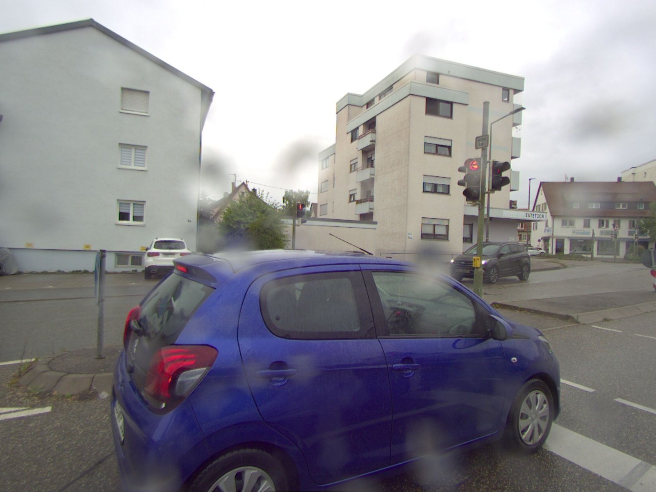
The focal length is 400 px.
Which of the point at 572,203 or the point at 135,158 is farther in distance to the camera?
the point at 572,203

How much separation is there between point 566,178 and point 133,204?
250 ft

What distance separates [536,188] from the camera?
3005 inches

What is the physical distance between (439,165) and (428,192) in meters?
2.27

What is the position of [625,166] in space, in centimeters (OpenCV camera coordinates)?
(5605, -1437, 7934)

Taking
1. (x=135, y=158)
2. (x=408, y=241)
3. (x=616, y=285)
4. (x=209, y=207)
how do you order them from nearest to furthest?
1. (x=616, y=285)
2. (x=135, y=158)
3. (x=408, y=241)
4. (x=209, y=207)

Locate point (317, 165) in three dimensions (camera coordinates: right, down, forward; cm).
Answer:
(-147, -996, 5225)

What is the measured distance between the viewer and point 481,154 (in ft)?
26.8

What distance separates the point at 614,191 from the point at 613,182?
2.73 m

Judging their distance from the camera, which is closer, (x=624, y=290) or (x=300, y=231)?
(x=624, y=290)

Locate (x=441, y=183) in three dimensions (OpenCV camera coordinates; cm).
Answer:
(859, -455, 3111)

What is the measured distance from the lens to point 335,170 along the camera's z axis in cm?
4173

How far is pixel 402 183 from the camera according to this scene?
98.3 feet

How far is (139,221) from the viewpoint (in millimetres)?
19530

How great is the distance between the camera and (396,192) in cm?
3066

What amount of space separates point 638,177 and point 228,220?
83703mm

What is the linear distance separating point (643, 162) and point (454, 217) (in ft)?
209

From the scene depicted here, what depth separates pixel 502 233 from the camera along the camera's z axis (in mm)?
35419

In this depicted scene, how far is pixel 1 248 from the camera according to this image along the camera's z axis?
16586 mm

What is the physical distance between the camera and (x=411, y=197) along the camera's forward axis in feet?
97.9

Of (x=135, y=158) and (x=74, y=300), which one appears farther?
(x=135, y=158)

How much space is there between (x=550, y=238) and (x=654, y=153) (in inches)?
934

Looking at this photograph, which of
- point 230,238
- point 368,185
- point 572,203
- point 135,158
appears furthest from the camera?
point 572,203
